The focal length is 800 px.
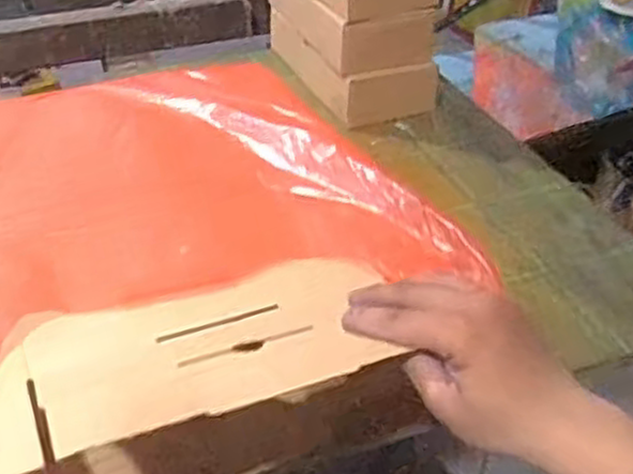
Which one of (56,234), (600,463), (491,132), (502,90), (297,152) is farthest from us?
(502,90)

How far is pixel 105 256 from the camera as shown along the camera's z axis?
0.554 m

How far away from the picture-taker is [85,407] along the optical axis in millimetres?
441

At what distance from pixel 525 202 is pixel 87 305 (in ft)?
1.399

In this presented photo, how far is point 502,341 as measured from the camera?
392mm

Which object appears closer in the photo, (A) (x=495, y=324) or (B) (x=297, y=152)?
(A) (x=495, y=324)

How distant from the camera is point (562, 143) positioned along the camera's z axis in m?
2.090

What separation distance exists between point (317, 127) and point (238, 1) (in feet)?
1.433

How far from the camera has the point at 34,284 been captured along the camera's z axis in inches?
20.41

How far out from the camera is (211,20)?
1044 mm

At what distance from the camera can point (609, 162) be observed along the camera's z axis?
1.987 metres

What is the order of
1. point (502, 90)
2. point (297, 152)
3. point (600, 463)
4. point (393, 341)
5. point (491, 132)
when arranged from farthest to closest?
point (502, 90) > point (491, 132) > point (297, 152) > point (393, 341) > point (600, 463)

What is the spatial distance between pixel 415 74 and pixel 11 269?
494mm

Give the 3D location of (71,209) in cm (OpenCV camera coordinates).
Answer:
(-19.5, -2.3, 62.0)

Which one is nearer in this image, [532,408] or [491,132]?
[532,408]

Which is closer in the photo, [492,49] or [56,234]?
[56,234]

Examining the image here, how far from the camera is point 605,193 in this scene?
80.84 inches

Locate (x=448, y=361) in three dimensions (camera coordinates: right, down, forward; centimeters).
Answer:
(6.4, 6.0, 40.5)

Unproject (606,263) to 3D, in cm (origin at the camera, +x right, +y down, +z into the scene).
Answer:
(23.6, 2.0, 67.6)

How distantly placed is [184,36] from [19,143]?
1.377 feet

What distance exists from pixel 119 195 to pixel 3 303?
0.164m

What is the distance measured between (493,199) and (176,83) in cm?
33.0

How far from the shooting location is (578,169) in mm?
2086
